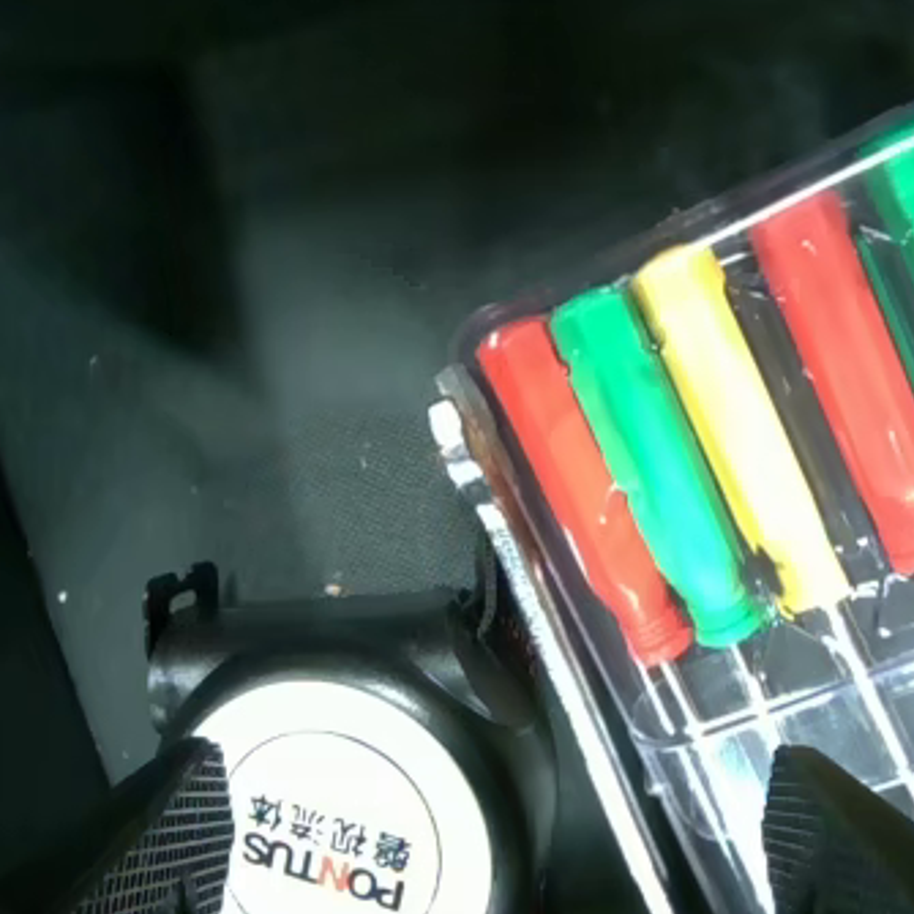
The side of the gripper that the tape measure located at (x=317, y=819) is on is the left.
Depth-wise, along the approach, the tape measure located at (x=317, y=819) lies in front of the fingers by 0.3 in.
